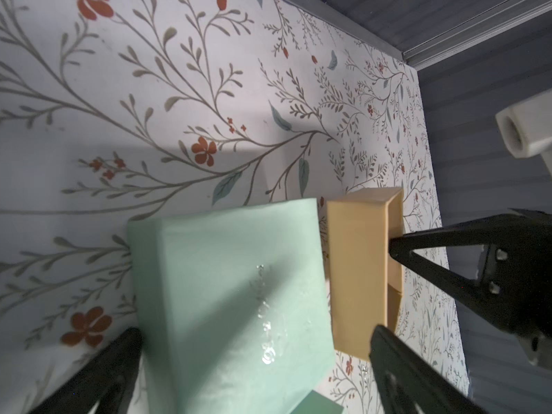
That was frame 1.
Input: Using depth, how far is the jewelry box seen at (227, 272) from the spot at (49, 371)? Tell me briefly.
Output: Just about 6.9 centimetres.
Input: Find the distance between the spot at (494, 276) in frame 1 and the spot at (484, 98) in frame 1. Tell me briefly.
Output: Somewhere around 51.4 centimetres.
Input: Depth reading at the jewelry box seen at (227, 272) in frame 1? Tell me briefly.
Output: It's about 8.8 centimetres away.
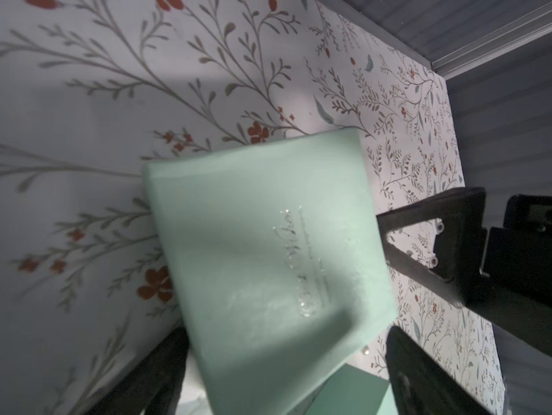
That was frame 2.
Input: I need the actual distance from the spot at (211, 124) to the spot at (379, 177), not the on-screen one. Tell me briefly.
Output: Around 18.5 centimetres, point to point.
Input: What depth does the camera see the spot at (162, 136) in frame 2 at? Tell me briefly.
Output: 10.5 centimetres from the camera.
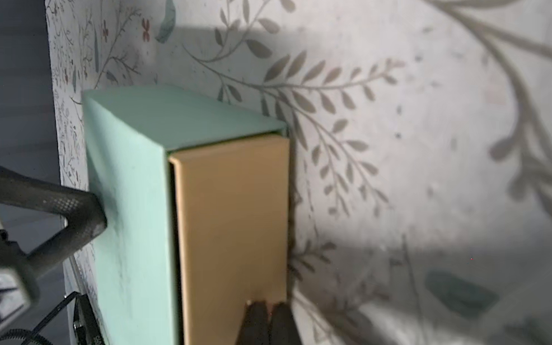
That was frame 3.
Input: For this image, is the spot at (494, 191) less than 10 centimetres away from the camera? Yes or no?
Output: yes
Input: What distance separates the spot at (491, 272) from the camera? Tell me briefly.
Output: I'd say 6.6 centimetres.
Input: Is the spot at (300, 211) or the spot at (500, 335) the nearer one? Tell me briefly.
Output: Pretty sure it's the spot at (500, 335).
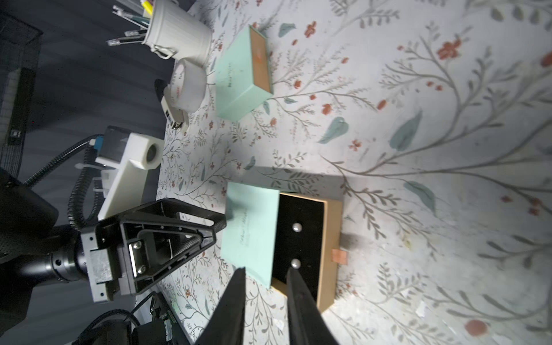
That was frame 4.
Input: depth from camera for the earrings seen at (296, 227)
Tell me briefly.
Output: The camera is 18.7 centimetres from the earrings seen at (296, 227).
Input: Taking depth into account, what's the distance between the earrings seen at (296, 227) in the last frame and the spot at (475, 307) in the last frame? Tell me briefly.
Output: It's about 12.4 centimetres.
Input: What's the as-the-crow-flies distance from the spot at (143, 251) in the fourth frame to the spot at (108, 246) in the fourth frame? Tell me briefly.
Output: It's about 2.6 centimetres.
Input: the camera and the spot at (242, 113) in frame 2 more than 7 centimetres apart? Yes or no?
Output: yes
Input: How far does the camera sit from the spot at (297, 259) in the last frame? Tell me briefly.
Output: Depth: 18.4 centimetres.
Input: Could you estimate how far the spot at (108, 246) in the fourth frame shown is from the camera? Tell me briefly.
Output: Close to 16.4 centimetres.
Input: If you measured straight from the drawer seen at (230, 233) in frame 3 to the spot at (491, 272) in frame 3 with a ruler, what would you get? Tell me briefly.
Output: 5.6 centimetres
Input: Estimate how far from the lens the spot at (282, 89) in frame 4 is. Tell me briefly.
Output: It's about 25.4 centimetres away.
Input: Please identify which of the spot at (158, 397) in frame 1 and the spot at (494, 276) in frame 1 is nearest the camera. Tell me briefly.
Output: The spot at (158, 397) in frame 1 is nearer.
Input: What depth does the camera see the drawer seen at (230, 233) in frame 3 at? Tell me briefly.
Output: Looks like 9.6 centimetres.
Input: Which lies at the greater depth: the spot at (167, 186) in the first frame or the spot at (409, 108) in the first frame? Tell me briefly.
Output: It's the spot at (409, 108) in the first frame.
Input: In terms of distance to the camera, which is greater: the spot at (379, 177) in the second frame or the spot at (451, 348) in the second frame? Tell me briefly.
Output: The spot at (451, 348) in the second frame is further away.
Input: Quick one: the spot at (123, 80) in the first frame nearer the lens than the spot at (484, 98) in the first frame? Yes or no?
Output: yes
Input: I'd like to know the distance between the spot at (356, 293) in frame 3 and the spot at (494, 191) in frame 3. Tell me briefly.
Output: Approximately 4.2 centimetres.
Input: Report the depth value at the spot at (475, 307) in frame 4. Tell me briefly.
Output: About 11.8 centimetres.
